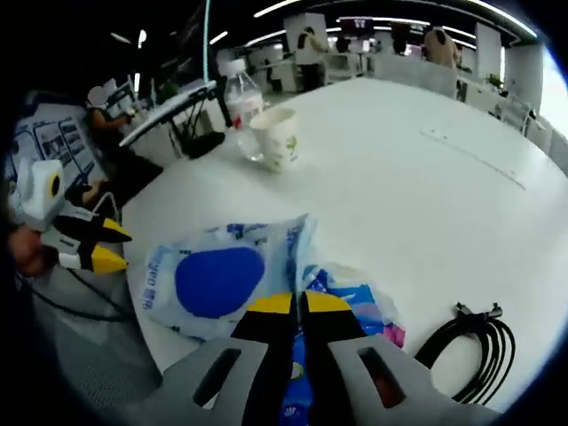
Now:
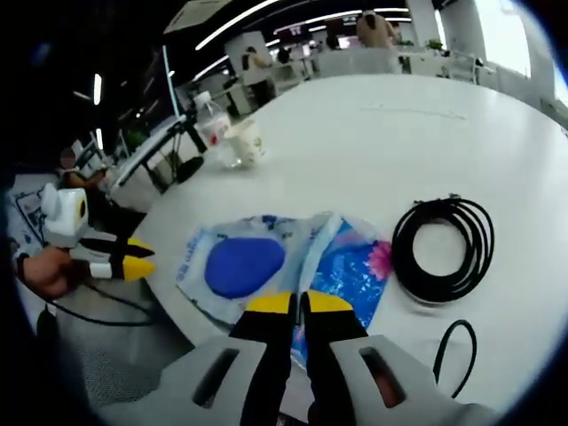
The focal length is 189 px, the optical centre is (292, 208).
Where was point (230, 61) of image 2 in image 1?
[286, 36]
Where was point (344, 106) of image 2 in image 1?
[403, 123]
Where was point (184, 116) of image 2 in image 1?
[213, 83]
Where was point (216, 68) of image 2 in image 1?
[270, 40]
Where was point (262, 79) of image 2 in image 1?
[314, 62]
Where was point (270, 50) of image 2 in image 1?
[329, 36]
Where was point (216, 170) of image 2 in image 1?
[233, 158]
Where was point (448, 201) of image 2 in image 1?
[490, 317]
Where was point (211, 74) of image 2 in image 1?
[264, 45]
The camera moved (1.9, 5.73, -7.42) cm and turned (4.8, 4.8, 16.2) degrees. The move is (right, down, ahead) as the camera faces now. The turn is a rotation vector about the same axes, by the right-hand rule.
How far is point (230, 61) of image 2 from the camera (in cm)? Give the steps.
In image 1: (286, 36)
Lens distortion: too large to triangulate
Depth by eye ≈ 339.2 cm
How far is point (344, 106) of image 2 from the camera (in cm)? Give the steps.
In image 1: (403, 123)
Lens distortion: too large to triangulate
Depth by eye ≈ 45.3 cm
